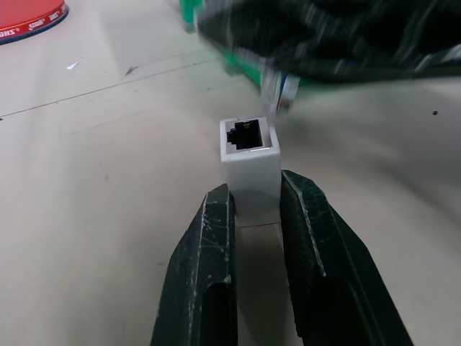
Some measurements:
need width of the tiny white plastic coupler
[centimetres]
1.7 cm
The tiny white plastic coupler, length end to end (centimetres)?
3.8 cm
